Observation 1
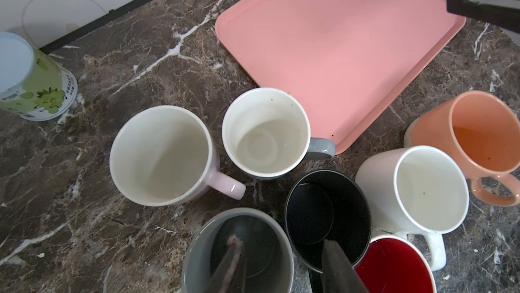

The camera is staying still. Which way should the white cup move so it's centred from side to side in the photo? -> right
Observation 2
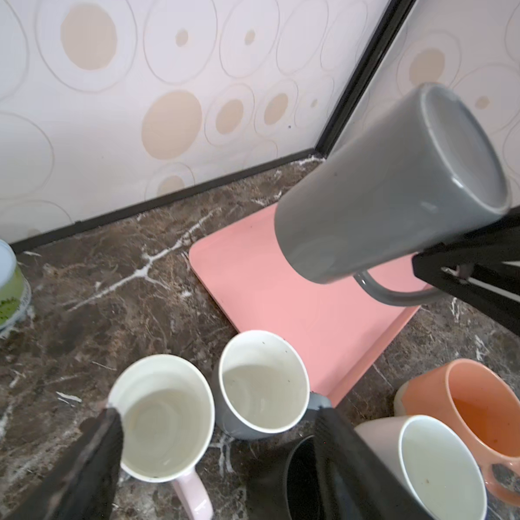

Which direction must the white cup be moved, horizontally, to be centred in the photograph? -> left
